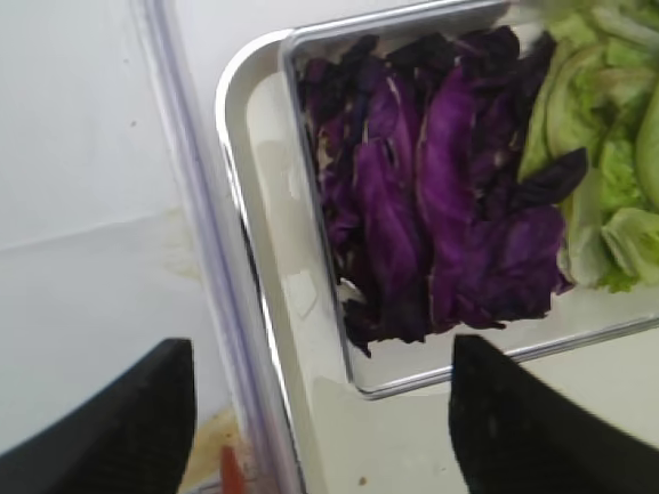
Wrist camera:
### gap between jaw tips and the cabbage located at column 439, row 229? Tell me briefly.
Straight-line range from the fingertips to the cabbage located at column 439, row 229: 10.9 cm.

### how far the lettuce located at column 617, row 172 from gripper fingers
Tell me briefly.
Measured from the fingertips, the lettuce located at column 617, row 172 is 18.1 cm away.

